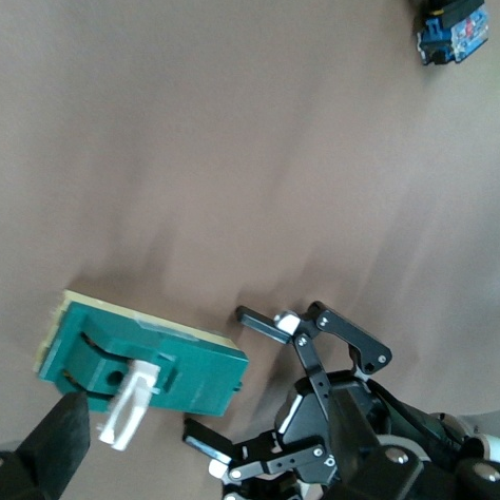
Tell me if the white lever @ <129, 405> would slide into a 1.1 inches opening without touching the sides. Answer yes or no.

Yes.

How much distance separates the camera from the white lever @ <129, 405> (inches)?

8.2 inches.

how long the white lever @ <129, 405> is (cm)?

4.4 centimetres.

